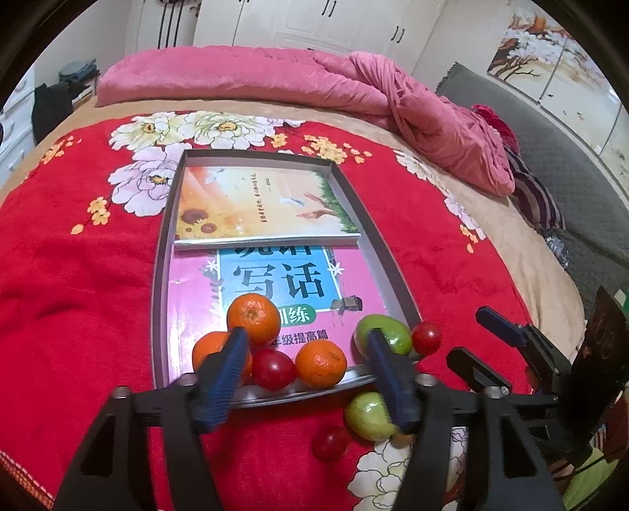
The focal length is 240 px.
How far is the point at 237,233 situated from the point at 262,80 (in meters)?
0.544

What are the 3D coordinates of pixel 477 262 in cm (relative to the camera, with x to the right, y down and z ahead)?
(28.5, -1.1, 34.2)

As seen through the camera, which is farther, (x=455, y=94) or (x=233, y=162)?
(x=455, y=94)

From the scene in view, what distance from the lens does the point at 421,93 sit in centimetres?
49.2

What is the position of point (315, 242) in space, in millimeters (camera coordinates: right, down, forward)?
(6, -29, 265)

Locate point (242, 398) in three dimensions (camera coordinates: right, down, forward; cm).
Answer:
(-4.8, 9.2, 15.1)

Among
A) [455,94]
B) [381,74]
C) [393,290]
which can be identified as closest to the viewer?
[393,290]

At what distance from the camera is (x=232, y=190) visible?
272 mm

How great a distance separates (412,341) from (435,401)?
0.131m

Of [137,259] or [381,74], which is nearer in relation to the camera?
[137,259]

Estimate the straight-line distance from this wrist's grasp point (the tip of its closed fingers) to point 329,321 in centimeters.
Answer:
8.9

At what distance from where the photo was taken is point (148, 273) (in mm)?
187

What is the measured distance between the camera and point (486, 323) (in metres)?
0.177

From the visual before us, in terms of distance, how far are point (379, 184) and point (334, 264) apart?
20.8cm

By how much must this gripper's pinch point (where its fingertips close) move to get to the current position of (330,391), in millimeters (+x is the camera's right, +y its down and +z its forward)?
(14, 48, 19)

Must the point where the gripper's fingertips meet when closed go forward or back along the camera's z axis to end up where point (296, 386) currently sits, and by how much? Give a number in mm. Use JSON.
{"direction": "forward", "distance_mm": 32}

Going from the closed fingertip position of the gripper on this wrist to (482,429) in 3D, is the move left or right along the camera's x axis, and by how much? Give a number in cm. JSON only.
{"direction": "right", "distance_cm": 5.6}

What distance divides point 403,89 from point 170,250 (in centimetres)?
77.7

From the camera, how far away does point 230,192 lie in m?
0.268

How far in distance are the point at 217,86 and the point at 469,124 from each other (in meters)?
0.828

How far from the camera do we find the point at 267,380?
149 millimetres

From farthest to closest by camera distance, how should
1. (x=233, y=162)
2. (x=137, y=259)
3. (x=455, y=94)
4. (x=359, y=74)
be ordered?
(x=455, y=94), (x=359, y=74), (x=233, y=162), (x=137, y=259)

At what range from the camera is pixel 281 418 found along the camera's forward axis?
15.7 cm

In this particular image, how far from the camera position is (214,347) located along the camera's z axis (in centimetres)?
13.5

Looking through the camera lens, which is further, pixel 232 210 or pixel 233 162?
pixel 233 162

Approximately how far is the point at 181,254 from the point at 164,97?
55.2 cm

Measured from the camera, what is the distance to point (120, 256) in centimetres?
18.2
